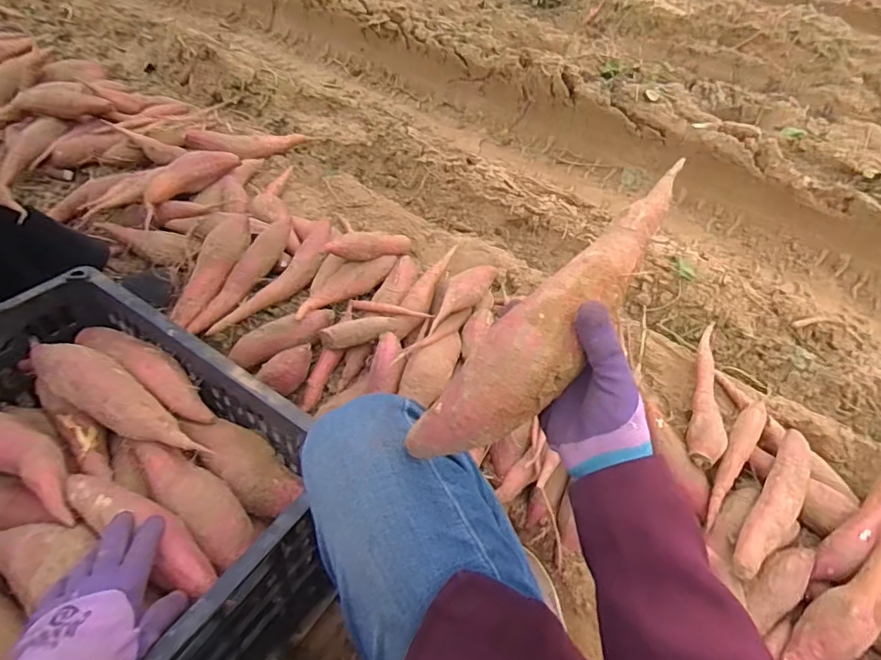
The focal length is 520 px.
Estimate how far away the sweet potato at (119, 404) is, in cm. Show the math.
Opposite edges: (39, 343), (206, 452)
Actual size ≈ 22.9 cm
Size in the image = √((206 − 39)² + (452 − 343)²) = 199 px
Depth = focal length × actual size ÷ size in the image = 520 × 22.9 ÷ 199 = 59.8 cm
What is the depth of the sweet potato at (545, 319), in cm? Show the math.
Opposite edges: (682, 167), (405, 445)
Actual size ≈ 28.2 cm
Size in the image = √((682 − 405)² + (445 − 167)²) = 392 px
Depth = focal length × actual size ÷ size in the image = 520 × 28.2 ÷ 392 = 37.4 cm
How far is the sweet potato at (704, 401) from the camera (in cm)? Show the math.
Opposite edges: (701, 335), (716, 462)
Actual size ≈ 19.5 cm
Size in the image = √((716 − 701)² + (462 − 335)²) = 128 px
Depth = focal length × actual size ÷ size in the image = 520 × 19.5 ÷ 128 = 79.2 cm
